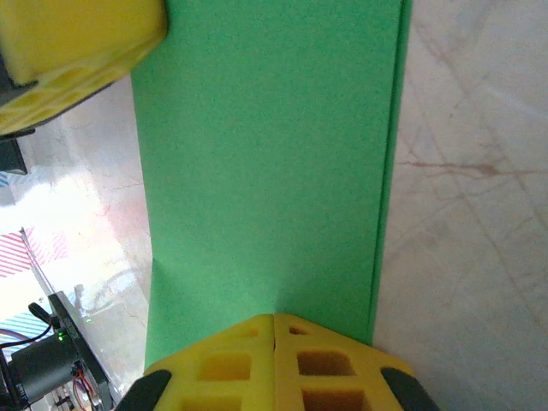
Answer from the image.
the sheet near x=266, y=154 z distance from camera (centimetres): 8
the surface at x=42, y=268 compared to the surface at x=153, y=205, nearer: surface at x=153, y=205
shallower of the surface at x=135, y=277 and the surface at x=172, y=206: surface at x=172, y=206
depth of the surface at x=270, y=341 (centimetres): 7
